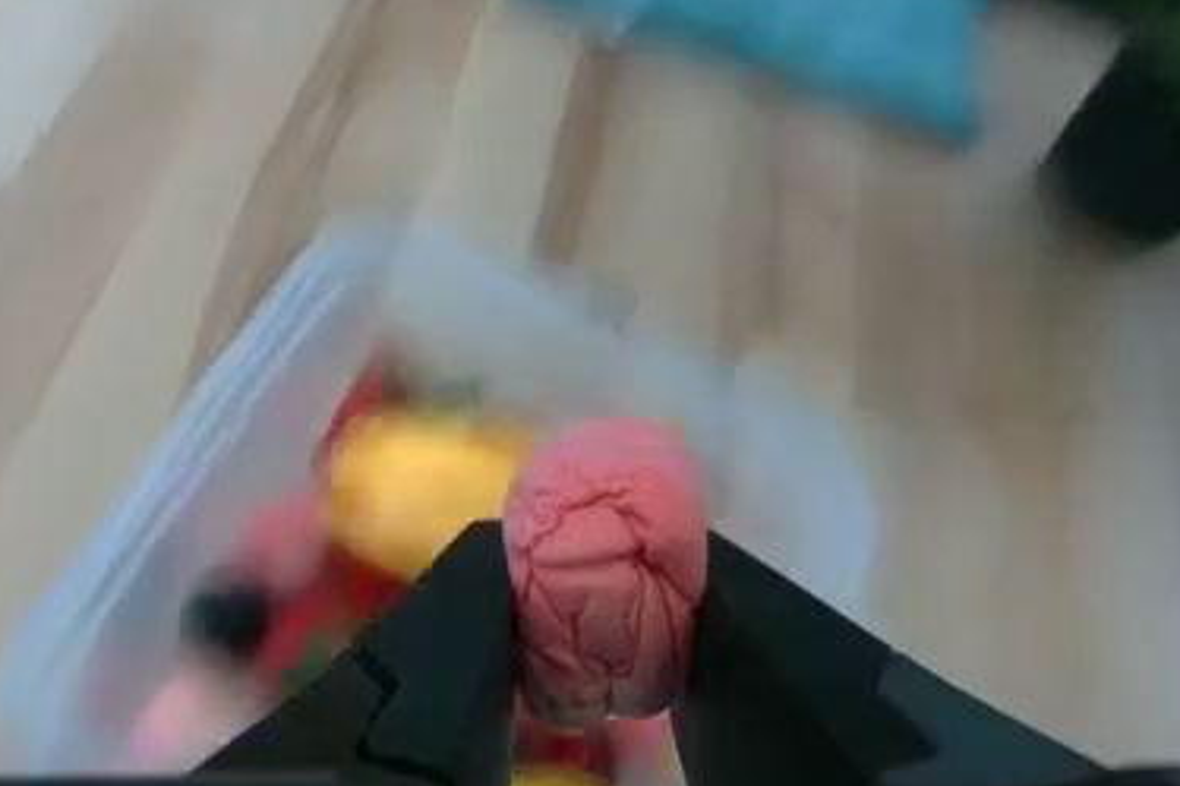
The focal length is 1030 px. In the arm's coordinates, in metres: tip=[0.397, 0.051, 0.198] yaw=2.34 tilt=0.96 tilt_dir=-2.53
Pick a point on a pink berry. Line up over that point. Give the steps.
Pink berry: pixel (607, 560)
Where the gripper would land: (586, 567)
Error right in the image ~ -0.003 m
Error up in the image ~ -0.008 m
Image right, in the arm's axes = (cos(yaw), sin(yaw)) = (cos(2.34), sin(2.34)) = (-0.696, 0.718)
Image up, in the arm's axes = (-sin(yaw), cos(yaw)) = (-0.718, -0.696)
Move = error right * image right + error up * image up = -0.003 * (-0.696, 0.718) + (-0.008) * (-0.718, -0.696) = (0.008, 0.003) m
Goal = tip + move = (0.397, 0.051) + (0.008, 0.003) = (0.405, 0.054) m
Distance to move = sqrt(0.008**2 + 0.003**2) = 0.009 m
Lined up before moving (within 0.02 m)? 0.009 < 0.02, so yes
